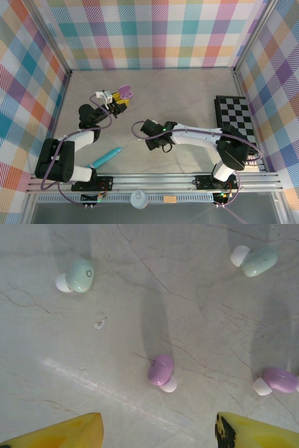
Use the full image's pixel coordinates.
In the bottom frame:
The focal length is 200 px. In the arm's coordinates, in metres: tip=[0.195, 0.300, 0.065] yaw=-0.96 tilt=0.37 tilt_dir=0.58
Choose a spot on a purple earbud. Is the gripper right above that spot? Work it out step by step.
Purple earbud: at (160, 370)
Where the gripper would land: (157, 388)
Error right in the image ≈ 0.001 m
Error up in the image ≈ 0.016 m
Image right, in the arm's axes = (cos(yaw), sin(yaw)) = (cos(-0.96), sin(-0.96)) = (0.574, -0.819)
Image up, in the arm's axes = (-sin(yaw), cos(yaw)) = (0.819, 0.574)
Move = error right × image right + error up × image up = 0.001 × (0.574, -0.819) + 0.016 × (0.819, 0.574) = (0.014, 0.008) m
Target = tip + move = (0.195, 0.300) + (0.014, 0.008) = (0.209, 0.308) m
Length of the move = √(0.014² + 0.008²) = 0.016 m
Lined up (within 0.02 m)? 0.016 < 0.02, so yes
